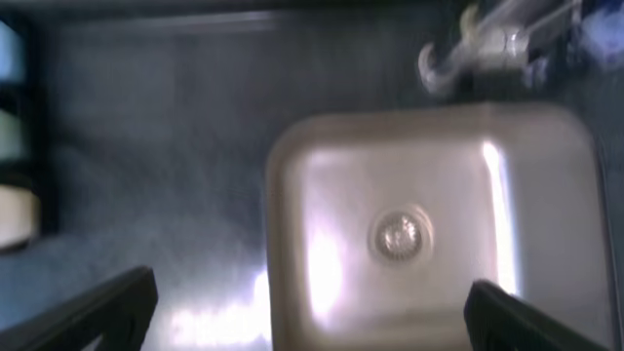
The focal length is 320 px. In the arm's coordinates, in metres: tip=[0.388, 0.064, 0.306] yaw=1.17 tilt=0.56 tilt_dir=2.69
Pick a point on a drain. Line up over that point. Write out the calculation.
Drain: at (400, 234)
Going straight down, the gripper lands at: (304, 221)
Offset right in the picture ≈ 0.120 m
Offset up in the picture ≈ -0.014 m
Picture right, in the arm's axes = (cos(yaw), sin(yaw)) = (cos(1.17), sin(1.17)) = (0.390, 0.921)
Picture up, in the arm's axes = (-sin(yaw), cos(yaw)) = (-0.921, 0.390)
Move = offset right × picture right + offset up × picture up = 0.120 × (0.390, 0.921) + (-0.014) × (-0.921, 0.390) = (0.060, 0.105) m
New position = tip + move = (0.388, 0.064) + (0.060, 0.105) = (0.448, 0.169) m
Length of the move = √(0.060² + 0.105²) = 0.121 m
Lined up before moving (within 0.02 m)? 0.121 ≥ 0.02, so no
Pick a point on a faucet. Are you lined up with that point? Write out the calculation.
Faucet: at (487, 44)
Going straight down, the gripper lands at: (304, 221)
Offset right in the picture ≈ 0.204 m
Offset up in the picture ≈ 0.208 m
Picture right, in the arm's axes = (cos(yaw), sin(yaw)) = (cos(1.17), sin(1.17)) = (0.390, 0.921)
Picture up, in the arm's axes = (-sin(yaw), cos(yaw)) = (-0.921, 0.390)
Move = offset right × picture right + offset up × picture up = 0.204 × (0.390, 0.921) + 0.208 × (-0.921, 0.390) = (-0.112, 0.269) m
New position = tip + move = (0.388, 0.064) + (-0.112, 0.269) = (0.276, 0.333) m
Length of the move = √((-0.112)² + 0.269²) = 0.291 m
Lined up (within 0.02 m)? 0.291 ≥ 0.02, so no
